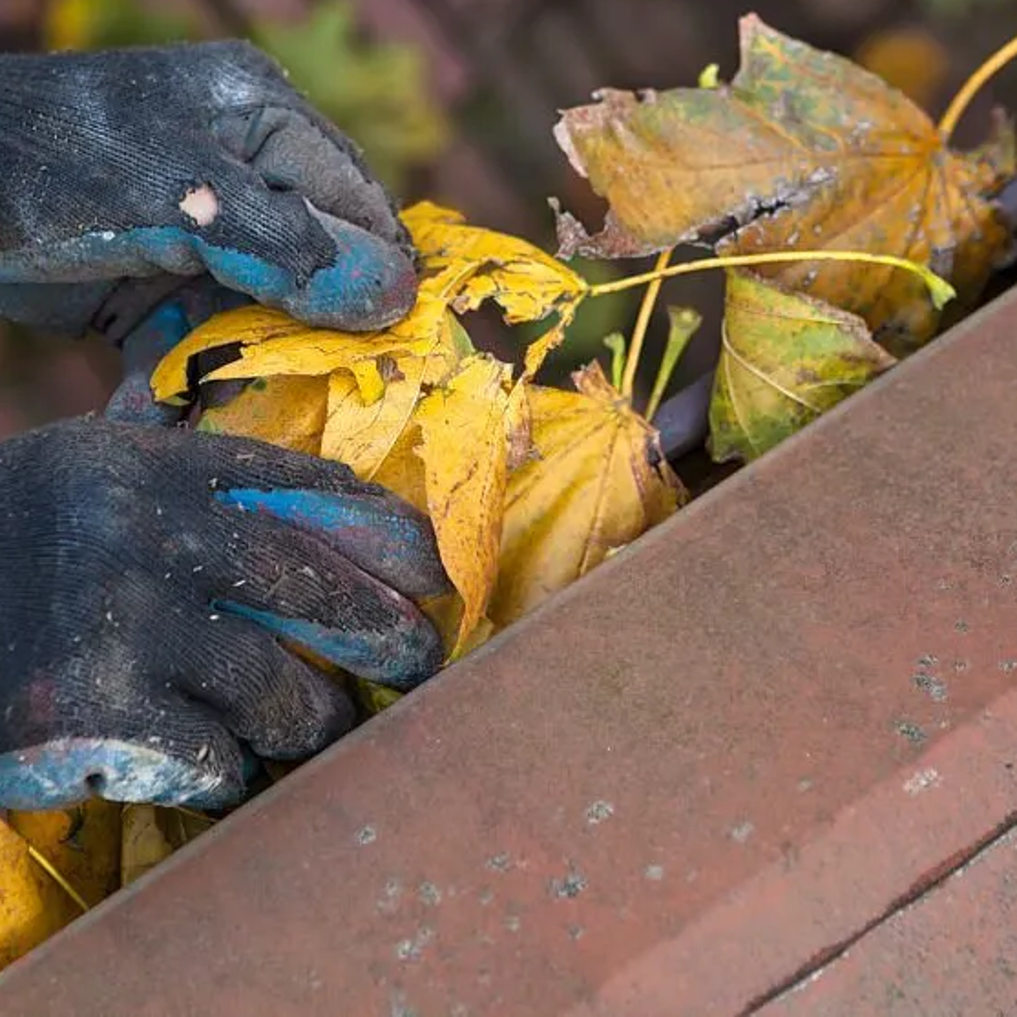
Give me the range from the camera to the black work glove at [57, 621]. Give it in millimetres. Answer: 586
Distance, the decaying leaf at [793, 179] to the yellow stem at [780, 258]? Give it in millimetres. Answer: 28
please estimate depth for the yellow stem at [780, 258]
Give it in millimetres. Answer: 641
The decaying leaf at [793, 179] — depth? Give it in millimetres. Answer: 657
